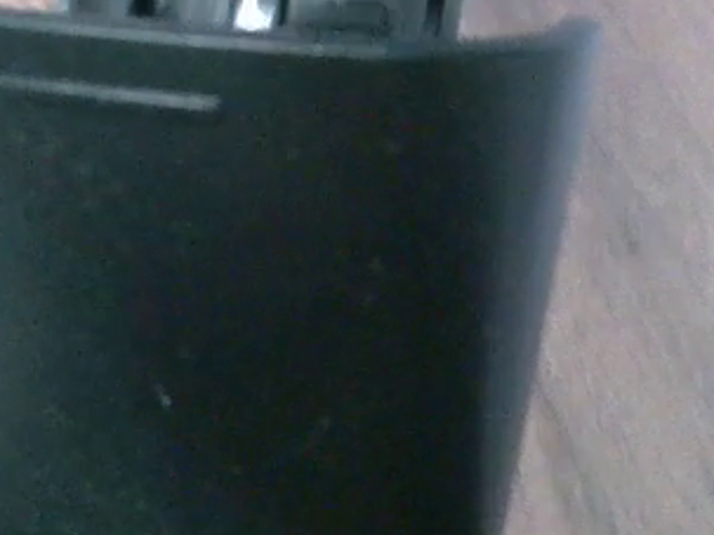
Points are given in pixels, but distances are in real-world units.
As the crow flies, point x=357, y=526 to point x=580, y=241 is 28 cm.
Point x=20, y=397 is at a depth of 6 cm.
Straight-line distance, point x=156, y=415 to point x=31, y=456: 1 cm.
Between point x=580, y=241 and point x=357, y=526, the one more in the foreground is point x=357, y=526.
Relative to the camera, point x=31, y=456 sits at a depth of 6 cm.
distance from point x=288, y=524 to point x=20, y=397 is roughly 2 cm
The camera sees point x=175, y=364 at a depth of 6 cm.
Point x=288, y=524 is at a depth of 6 cm.
